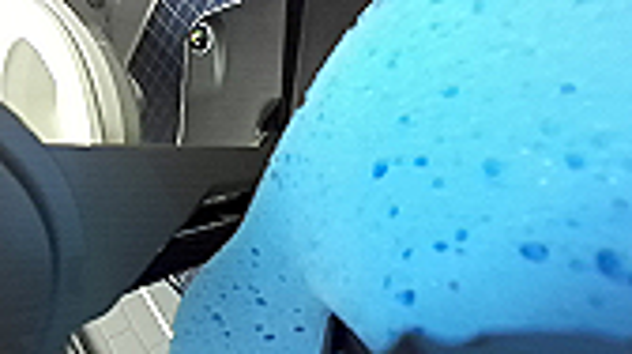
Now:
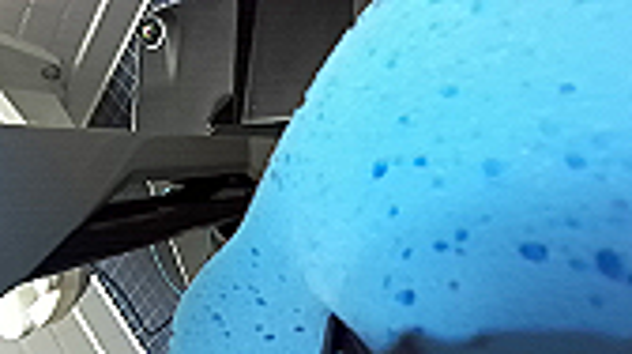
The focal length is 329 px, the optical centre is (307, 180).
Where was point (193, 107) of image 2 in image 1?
[241, 110]
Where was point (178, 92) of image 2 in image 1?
[226, 95]
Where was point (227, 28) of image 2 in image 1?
[275, 31]
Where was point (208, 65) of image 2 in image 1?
[256, 69]
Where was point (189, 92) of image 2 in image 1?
[237, 95]
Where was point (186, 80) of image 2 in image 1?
[234, 84]
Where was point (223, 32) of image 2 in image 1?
[271, 35]
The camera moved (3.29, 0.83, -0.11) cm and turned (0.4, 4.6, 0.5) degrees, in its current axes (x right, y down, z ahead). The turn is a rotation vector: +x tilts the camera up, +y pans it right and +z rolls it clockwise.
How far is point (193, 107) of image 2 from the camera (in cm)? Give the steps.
Same point in image 1: (241, 110)
Lens distortion: small
Corrected for the turn = (241, 110) rotated by (-0.4, -4.6, -0.5) degrees = (213, 112)
Parallax in x = 213 - 193 = 20 px
Pixels from centre = 213 - 307 = -94 px
Depth = (focal length × move right - pixels from centre × move ahead) / parallax = (329 × 3.29 - (-94) × (-0.11)) / 20 = (1082.41 - 10.34) / 20 = 1072.07 / 20 = 53.6 cm
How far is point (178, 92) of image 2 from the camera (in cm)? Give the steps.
Same point in image 1: (226, 95)
Lens distortion: small
Corrected for the turn = (226, 95) rotated by (-0.4, -4.6, -0.5) degrees = (197, 96)
Parallax in x = 197 - 178 = 19 px
Pixels from centre = 197 - 307 = -110 px
Depth = (focal length × move right - pixels from centre × move ahead) / parallax = (329 × 3.29 - (-110) × (-0.11)) / 19 = (1082.41 - 12.1) / 19 = 1070.31 / 19 = 56.3 cm
